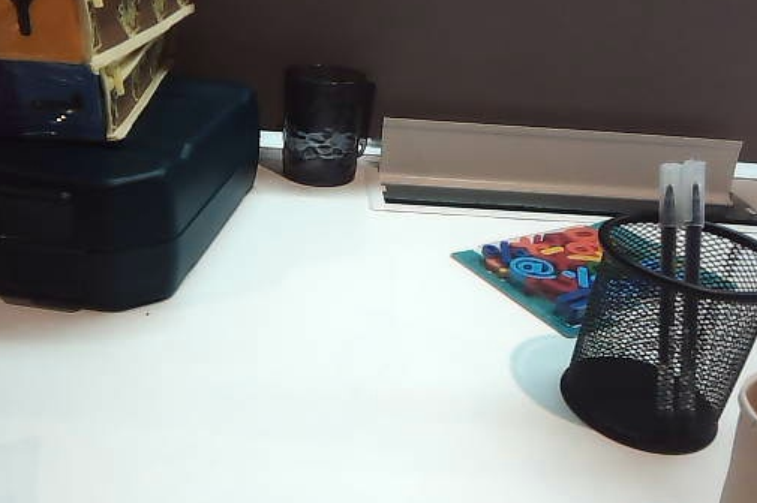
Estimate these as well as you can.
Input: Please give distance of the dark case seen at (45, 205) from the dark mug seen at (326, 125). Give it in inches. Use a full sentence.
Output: In the real scene, the dark case and the dark mug are separated by 11.7 inches, point to point.
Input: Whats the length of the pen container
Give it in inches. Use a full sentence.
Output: In real life, the pen container is about 4.9 inches long.
